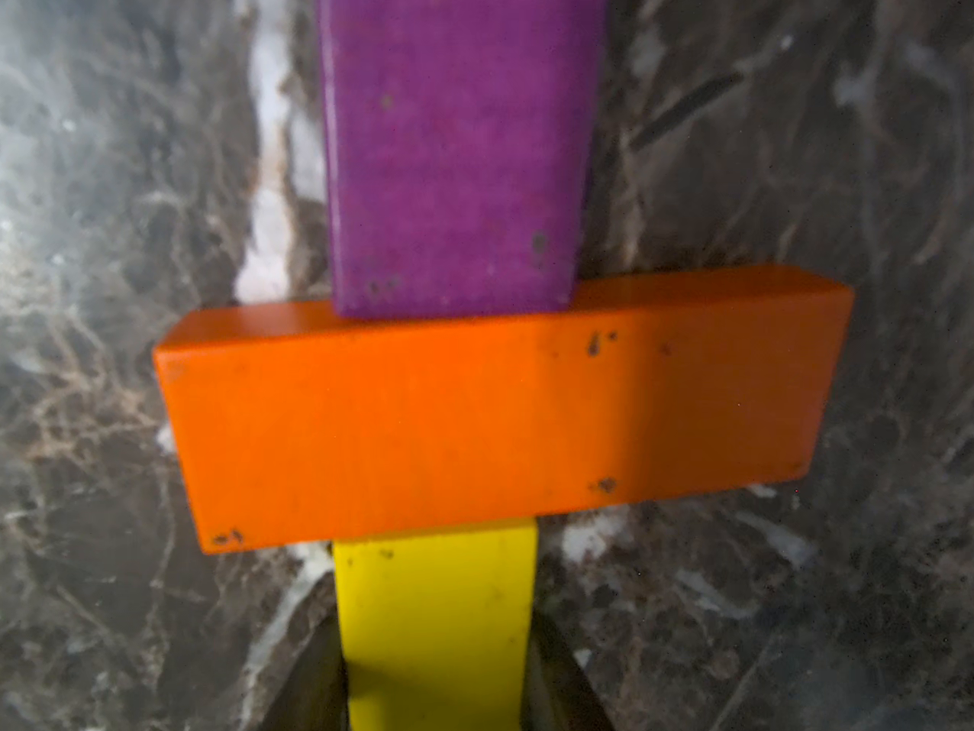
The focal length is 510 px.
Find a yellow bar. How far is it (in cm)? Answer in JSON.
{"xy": [435, 651], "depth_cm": 8.1}
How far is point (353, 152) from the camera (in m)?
0.05
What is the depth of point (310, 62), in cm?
6.2
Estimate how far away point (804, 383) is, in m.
0.07
